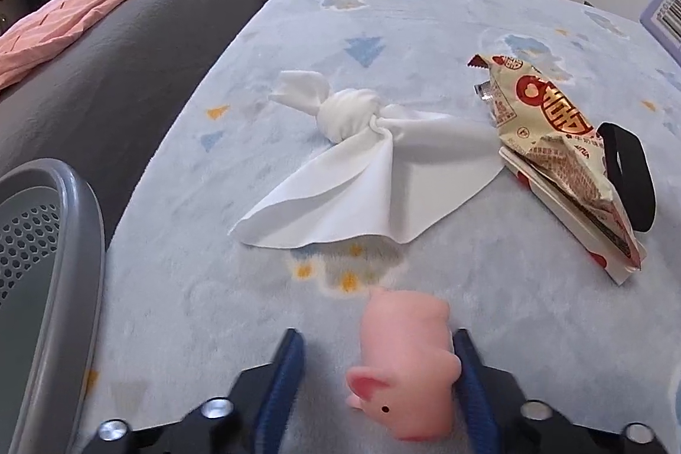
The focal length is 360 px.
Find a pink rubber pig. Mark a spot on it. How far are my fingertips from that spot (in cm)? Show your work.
Where the fingertips would meet: pixel (374, 352), depth ≈ 13.1 cm
Pink rubber pig: pixel (401, 385), depth ≈ 9.1 cm
Forward = object depth - fingertip depth = 9.1 - 13.1 = -4.0 cm
Right of the fingertips ≈ 0.7 cm
Down from the fingertips ≈ -0.1 cm
Straight-line distance = sqrt(forward^2 + right^2 + down^2) = sqrt((-4.0)^2 + 0.7^2 + (-0.1)^2) = 4.1 cm
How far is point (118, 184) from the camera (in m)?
0.388
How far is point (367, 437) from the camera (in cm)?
11.0
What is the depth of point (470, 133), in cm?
16.4
